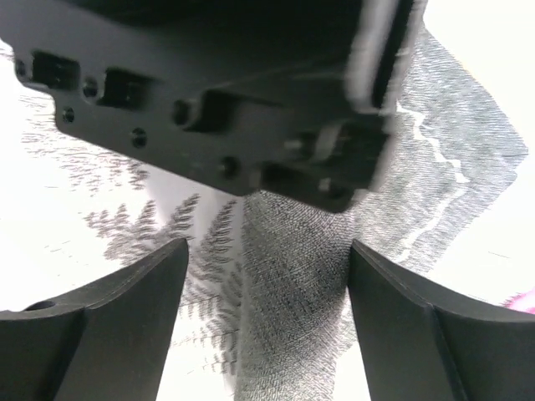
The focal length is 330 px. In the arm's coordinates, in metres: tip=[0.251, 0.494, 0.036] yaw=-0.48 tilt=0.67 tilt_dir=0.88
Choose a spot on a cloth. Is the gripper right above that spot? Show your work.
Cloth: at (264, 330)
Going straight down, the gripper lands at: (264, 246)
Offset right in the picture ~ -0.002 m
Offset up in the picture ~ -0.035 m
Picture right, in the arm's axes = (cos(yaw), sin(yaw)) = (cos(-0.48), sin(-0.48)) = (0.887, -0.462)
Picture up, in the arm's axes = (-sin(yaw), cos(yaw)) = (0.462, 0.887)
Move = offset right * picture right + offset up * picture up = -0.002 * (0.887, -0.462) + (-0.035) * (0.462, 0.887) = (-0.018, -0.030) m
Target = tip + move = (0.251, 0.494) + (-0.018, -0.030) = (0.233, 0.464) m
Distance to move = sqrt((-0.018)**2 + (-0.030)**2) = 0.035 m
Lined up (within 0.02 m)? 0.035 >= 0.02, so no
